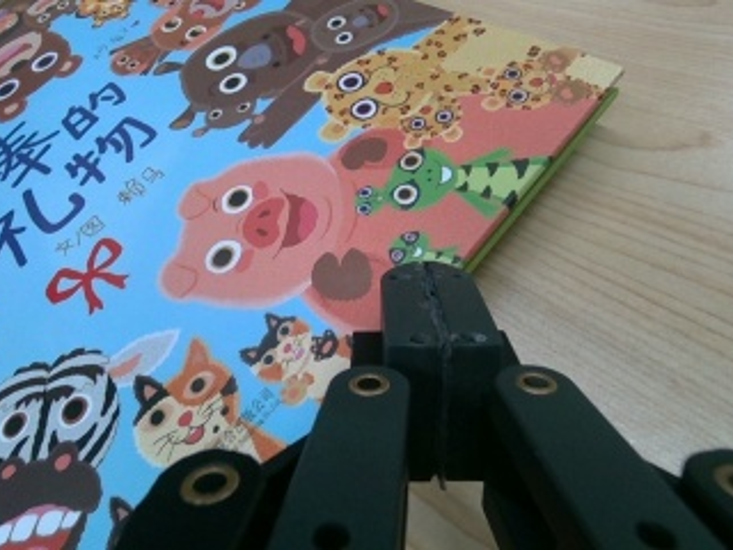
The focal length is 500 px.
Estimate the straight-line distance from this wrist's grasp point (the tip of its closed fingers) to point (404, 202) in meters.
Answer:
0.035

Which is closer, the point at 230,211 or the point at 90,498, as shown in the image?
the point at 90,498

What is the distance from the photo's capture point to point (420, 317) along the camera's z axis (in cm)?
8.1

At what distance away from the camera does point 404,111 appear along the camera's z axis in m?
0.151

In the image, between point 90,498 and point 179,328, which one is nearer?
point 90,498

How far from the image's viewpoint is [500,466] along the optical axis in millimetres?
71

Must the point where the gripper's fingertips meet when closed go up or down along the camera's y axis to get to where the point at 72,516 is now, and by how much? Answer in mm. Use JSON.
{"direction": "down", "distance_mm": 43}

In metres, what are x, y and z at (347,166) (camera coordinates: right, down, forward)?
(-0.005, -0.032, 0.145)

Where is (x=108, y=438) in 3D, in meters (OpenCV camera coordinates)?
(-0.059, 0.038, 0.115)

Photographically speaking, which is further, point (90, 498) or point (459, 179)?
point (459, 179)

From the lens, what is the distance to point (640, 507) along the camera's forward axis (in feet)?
0.155

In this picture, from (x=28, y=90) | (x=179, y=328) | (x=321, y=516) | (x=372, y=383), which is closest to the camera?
(x=321, y=516)

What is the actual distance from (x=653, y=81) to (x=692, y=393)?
0.327ft

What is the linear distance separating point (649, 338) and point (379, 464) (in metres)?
0.090

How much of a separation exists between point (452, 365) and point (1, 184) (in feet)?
0.578

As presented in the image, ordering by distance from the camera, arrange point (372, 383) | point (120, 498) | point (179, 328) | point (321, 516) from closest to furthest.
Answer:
point (321, 516) → point (372, 383) → point (120, 498) → point (179, 328)

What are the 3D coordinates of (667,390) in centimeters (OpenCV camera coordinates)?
(6.7, 2.6, 10.9)

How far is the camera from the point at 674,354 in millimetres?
112

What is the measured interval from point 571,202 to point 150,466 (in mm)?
124

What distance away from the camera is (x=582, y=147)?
147 mm

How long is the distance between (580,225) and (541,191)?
0.016 m

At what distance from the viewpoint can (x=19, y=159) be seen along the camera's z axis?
0.178 metres

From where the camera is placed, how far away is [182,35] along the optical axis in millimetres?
197

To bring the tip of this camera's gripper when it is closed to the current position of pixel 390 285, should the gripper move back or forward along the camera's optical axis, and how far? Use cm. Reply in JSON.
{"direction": "back", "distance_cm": 2.1}

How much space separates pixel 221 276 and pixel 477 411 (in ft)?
0.268

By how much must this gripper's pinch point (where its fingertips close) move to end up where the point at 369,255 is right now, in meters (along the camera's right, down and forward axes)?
(-0.011, -0.013, 0.002)

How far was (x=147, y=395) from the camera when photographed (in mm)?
119
